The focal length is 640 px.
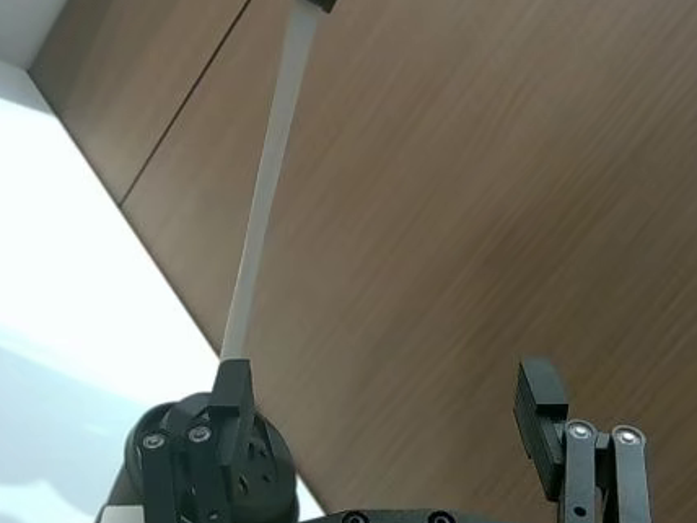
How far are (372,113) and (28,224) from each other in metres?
0.329

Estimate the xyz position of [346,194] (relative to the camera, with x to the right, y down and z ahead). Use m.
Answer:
(-0.002, -0.057, 0.541)

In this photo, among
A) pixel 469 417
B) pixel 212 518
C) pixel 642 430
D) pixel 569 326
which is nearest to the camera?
pixel 212 518

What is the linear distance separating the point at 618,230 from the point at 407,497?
236 millimetres

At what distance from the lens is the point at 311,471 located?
1.694 ft

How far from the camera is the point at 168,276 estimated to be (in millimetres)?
661

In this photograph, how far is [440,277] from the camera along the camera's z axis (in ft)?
1.564

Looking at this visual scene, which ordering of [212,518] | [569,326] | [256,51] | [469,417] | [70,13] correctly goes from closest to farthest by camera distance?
[212,518], [569,326], [469,417], [256,51], [70,13]

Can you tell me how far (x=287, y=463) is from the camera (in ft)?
1.058

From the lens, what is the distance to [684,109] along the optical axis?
394 millimetres

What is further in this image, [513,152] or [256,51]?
[256,51]

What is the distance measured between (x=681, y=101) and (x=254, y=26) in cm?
41.4

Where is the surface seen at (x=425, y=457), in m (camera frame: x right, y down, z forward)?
(0.055, 0.139, 0.462)

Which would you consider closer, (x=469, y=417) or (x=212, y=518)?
(x=212, y=518)

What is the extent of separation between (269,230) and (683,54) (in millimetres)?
356

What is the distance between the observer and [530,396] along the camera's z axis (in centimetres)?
16.0

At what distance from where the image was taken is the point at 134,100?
2.438 ft

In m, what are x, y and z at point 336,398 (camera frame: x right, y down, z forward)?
(-0.010, 0.109, 0.514)

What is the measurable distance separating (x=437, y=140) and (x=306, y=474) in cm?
28.5

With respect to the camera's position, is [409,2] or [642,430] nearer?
[642,430]

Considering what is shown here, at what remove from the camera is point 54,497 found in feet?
1.170

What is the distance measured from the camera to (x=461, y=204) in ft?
1.561
